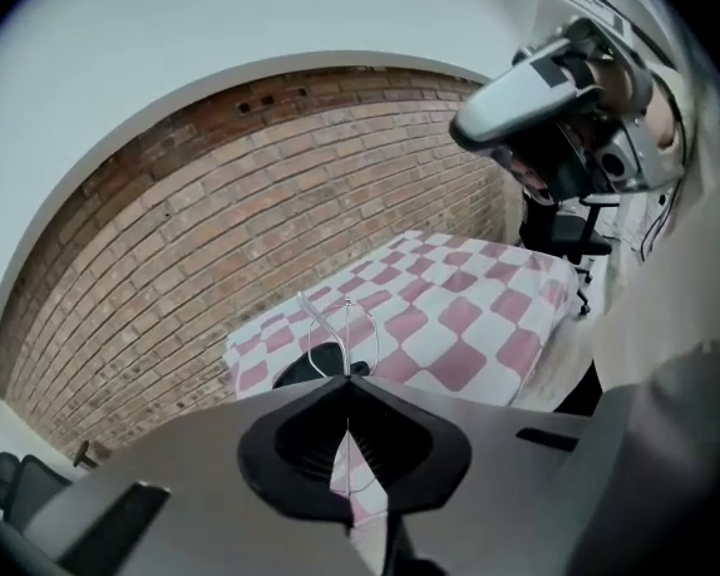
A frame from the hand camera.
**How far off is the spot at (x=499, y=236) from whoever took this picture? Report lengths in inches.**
51.3 inches.

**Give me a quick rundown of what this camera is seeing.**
A wide fisheye view looks past a dark gripper toward a table covered with a checkered cloth, with a brick wall behind it. Some thin wire-like loops and a black item show up just beyond the gripper tips. Another grey and black mechanical device is at the upper right, with office-style chairs around the edges.

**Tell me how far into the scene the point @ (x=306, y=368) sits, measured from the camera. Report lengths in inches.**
12.8 inches.

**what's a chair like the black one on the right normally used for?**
It's normally used for sitting on, typically at a desk.

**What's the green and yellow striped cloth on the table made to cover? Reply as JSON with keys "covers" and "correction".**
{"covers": "the table top", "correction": "the cloth is pink and white checkered, not green and yellow striped"}

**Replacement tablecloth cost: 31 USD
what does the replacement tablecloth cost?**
The replacement tablecloth costs 31 USD.

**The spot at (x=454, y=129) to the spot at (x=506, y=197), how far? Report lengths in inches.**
66.2 inches.

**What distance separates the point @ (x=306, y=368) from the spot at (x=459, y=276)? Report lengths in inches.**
15.9 inches.

